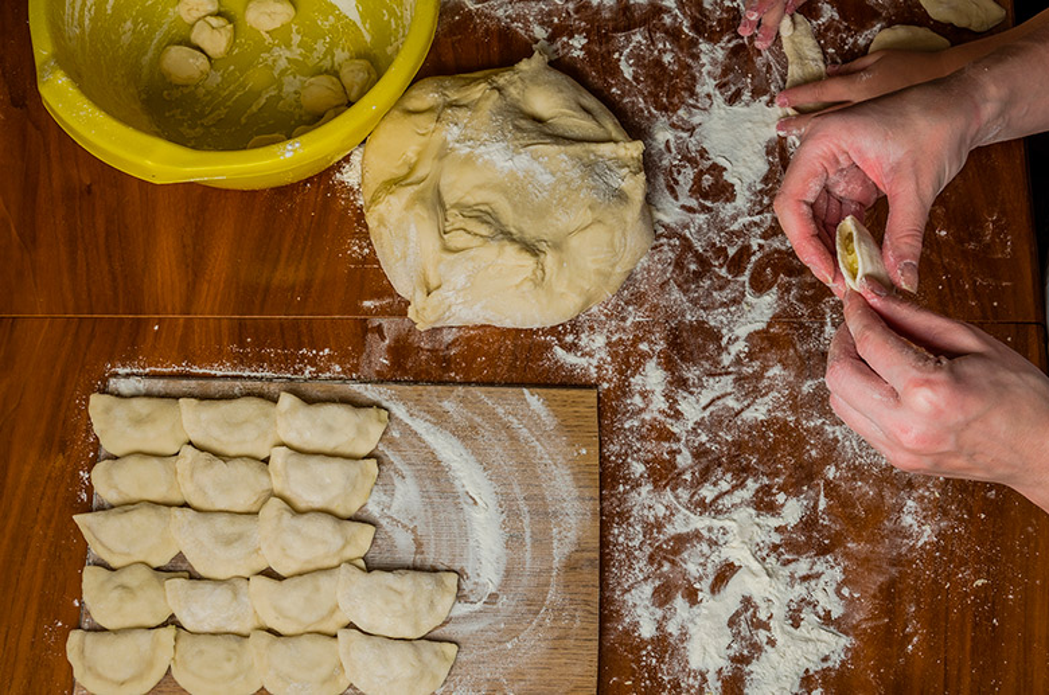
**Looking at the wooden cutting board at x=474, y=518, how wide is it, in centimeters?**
Just about 34.7 cm.

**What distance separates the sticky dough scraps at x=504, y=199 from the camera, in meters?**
About 0.836 m.

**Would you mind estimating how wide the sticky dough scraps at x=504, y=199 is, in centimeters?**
Roughly 19.7 cm.

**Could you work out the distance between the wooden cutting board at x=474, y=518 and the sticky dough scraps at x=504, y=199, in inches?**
My estimate is 8.6 in.

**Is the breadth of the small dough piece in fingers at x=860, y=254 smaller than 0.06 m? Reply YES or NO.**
YES.

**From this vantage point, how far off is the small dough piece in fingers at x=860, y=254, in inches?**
It's roughly 29.8 in from the lens.

